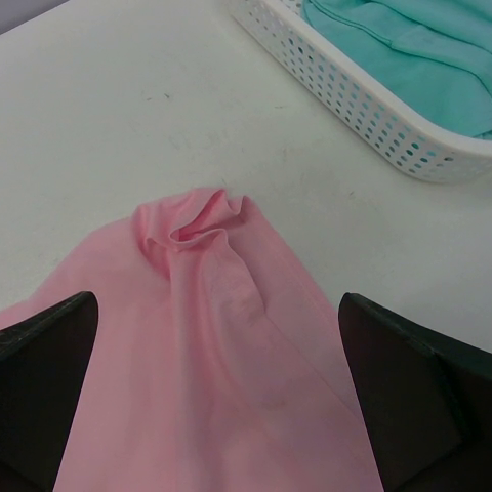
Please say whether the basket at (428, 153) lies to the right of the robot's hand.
Yes
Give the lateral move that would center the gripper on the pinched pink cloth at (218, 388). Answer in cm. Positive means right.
0.3
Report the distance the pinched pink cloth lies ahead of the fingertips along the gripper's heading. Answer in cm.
2.4
